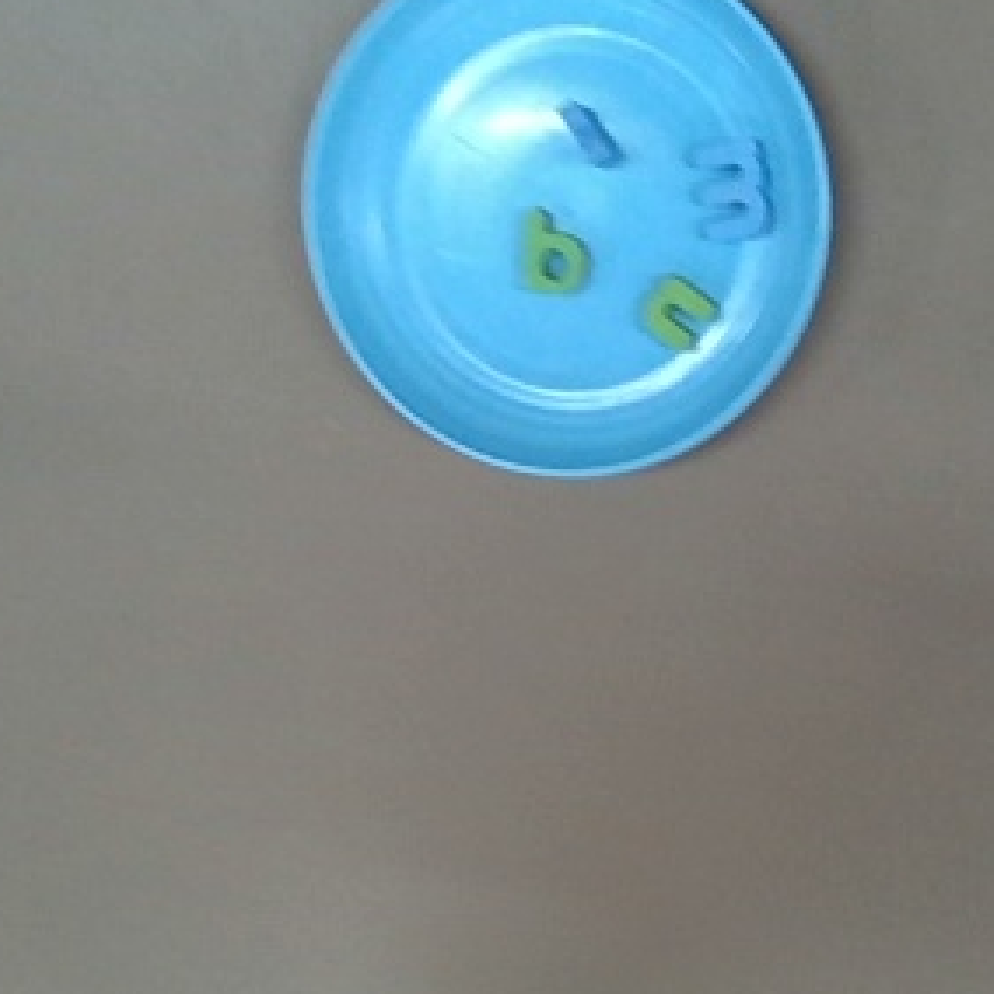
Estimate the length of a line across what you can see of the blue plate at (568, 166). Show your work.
Real size ≈ 19.9 cm
Edges: (306, 203), (831, 203)
Apparent size = 831 - 306 = 525 px
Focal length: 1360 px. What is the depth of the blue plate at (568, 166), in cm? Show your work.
Distance from the camera = focal length * real size / apparent size = 1360 * 19.9 / 525 = 51.6 cm
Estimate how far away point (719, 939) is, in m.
0.628
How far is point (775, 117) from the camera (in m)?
0.503
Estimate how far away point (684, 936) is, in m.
0.629
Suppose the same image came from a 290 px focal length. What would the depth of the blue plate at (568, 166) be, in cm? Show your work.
Distance from the camera = focal length * real size / apparent size = 290 * 19.9 / 525 = 11.0 cm
